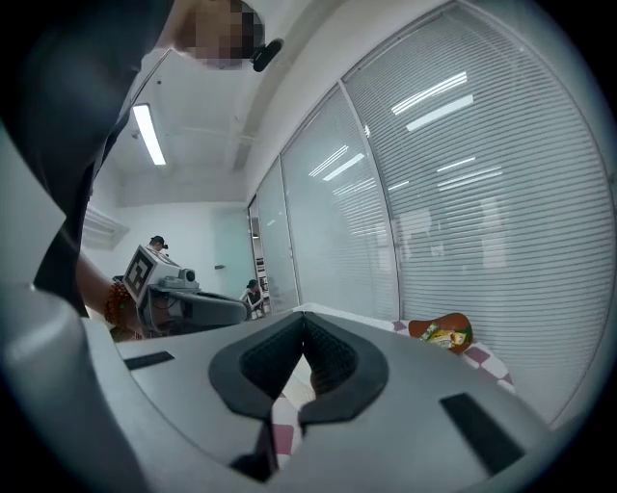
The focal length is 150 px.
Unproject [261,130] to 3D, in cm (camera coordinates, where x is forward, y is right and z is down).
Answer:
(222.0, -83.9, -204.3)

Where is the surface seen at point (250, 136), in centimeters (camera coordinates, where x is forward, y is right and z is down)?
(251.6, -118.9, -219.4)

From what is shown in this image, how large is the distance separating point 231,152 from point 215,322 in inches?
140.46

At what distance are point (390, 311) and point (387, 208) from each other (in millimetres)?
577

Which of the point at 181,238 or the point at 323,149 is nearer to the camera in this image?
the point at 323,149

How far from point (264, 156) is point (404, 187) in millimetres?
2232

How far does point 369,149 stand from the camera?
72.2cm

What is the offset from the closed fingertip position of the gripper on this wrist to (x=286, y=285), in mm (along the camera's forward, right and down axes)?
(1737, -265, 516)

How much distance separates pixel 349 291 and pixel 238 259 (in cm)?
283.6

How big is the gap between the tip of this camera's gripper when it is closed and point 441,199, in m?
0.742

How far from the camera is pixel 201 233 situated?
9.181 feet

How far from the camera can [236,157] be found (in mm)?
3038

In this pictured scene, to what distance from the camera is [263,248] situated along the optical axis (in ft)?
8.204

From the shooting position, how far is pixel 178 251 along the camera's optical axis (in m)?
2.498

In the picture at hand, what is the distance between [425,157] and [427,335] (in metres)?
0.765

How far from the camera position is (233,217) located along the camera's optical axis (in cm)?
322.1

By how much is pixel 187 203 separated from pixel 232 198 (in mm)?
1074

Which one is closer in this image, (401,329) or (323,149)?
(401,329)

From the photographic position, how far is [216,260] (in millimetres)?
2878

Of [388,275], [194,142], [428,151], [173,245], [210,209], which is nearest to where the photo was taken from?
[428,151]

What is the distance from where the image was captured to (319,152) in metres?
1.110

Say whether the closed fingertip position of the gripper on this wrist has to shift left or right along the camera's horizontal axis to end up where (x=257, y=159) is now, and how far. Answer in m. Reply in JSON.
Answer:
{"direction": "left", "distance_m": 0.923}

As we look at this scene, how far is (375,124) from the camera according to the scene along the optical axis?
68.0cm

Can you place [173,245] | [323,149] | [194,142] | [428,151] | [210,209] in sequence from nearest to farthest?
[428,151]
[323,149]
[194,142]
[173,245]
[210,209]

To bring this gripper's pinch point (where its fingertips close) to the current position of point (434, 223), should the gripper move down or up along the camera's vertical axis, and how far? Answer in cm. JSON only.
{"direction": "up", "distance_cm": 13.4}

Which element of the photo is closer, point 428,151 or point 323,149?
point 428,151

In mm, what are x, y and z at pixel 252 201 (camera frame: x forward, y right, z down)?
(3108, -1252, -909)
